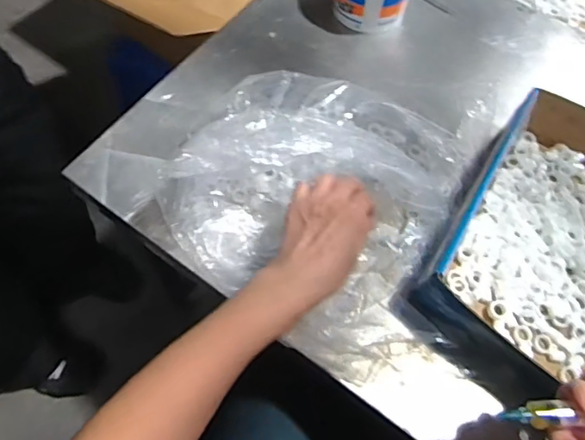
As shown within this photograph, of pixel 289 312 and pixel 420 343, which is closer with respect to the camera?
pixel 289 312

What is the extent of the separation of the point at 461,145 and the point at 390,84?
152 mm

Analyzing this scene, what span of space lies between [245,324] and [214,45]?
403 millimetres

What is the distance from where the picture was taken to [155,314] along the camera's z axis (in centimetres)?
133.1

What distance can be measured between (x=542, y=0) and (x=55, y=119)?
1687 mm

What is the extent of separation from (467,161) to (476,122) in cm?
4.8

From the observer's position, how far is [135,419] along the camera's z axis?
420 millimetres

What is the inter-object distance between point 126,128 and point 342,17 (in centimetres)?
33.6

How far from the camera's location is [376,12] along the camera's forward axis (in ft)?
2.25

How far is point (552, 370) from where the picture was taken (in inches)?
21.53

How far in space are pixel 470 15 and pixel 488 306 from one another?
465mm

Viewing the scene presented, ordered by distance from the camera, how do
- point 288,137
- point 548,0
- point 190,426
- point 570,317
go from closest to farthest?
point 190,426 < point 288,137 < point 570,317 < point 548,0

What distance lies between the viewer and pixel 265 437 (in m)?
0.65

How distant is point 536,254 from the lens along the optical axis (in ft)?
1.88

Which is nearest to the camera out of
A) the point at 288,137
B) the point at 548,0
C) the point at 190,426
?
the point at 190,426

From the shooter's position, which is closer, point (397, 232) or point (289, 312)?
point (289, 312)

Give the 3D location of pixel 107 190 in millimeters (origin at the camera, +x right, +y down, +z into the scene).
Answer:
(-210, -36, 606)

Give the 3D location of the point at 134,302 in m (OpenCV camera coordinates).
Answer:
(-0.374, 0.186, 1.310)

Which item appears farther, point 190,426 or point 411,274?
point 411,274

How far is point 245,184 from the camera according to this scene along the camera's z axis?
0.60 metres

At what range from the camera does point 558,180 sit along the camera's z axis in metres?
0.63

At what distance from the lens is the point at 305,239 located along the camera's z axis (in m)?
0.46

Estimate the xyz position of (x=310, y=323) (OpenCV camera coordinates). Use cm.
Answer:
(1.8, 9.5, 53.2)
